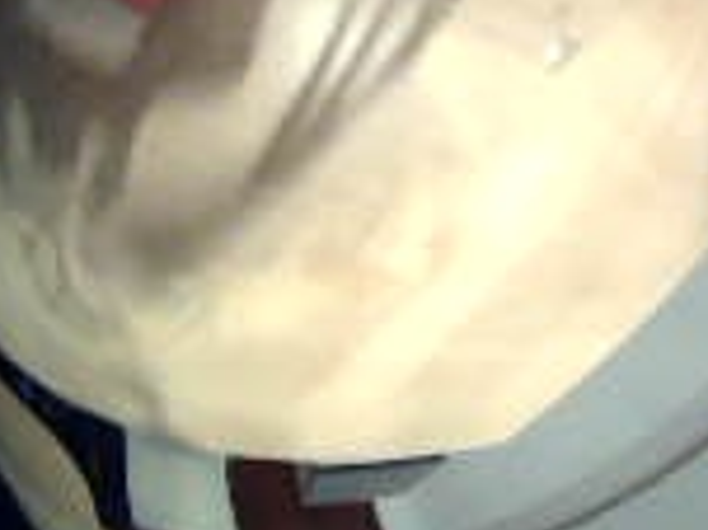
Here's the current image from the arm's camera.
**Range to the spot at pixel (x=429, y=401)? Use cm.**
26 cm

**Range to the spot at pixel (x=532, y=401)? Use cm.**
32 cm

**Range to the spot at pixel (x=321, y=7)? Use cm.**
8 cm

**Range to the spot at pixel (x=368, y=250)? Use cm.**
15 cm

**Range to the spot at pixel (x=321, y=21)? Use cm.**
8 cm

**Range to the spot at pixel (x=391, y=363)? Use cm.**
21 cm

